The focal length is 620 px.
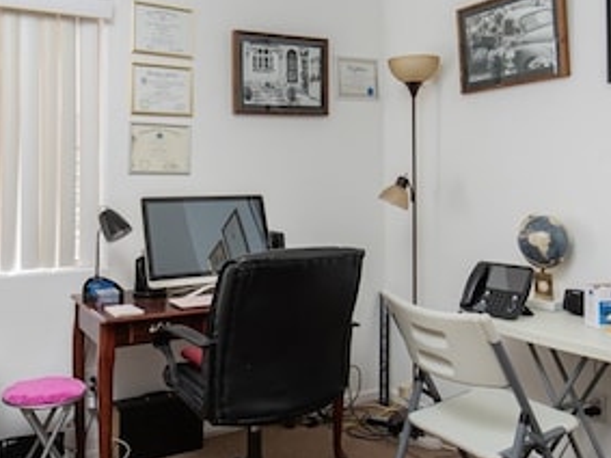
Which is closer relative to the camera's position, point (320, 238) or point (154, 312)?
point (154, 312)

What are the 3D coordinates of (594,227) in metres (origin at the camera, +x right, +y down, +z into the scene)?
(1.19, -0.02, 2.64)

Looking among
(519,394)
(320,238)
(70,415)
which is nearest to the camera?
(519,394)

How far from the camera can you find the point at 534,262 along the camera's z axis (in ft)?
9.14

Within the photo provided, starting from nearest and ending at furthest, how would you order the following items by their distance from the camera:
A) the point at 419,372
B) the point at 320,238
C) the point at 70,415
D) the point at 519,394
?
1. the point at 519,394
2. the point at 419,372
3. the point at 70,415
4. the point at 320,238

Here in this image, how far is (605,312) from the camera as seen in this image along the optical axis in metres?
2.41

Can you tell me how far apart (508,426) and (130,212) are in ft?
6.09

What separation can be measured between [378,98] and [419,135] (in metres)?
0.39

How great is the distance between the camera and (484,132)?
10.1 ft

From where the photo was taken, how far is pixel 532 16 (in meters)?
2.76

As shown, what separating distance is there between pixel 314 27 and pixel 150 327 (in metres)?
1.96

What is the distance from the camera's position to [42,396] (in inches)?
92.6

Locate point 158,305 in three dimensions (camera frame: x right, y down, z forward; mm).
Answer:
(-619, 311, 2591)

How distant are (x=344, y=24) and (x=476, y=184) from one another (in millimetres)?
1222

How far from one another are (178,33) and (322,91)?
90 centimetres

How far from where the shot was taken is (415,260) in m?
3.48

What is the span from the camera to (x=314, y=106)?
344cm

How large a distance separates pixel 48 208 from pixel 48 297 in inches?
15.7

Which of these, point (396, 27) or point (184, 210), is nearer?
point (184, 210)

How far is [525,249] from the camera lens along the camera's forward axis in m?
2.80

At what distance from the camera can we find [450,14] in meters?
3.22

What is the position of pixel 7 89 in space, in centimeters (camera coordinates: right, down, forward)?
(-131, -62, 259)

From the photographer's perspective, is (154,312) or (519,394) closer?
(519,394)
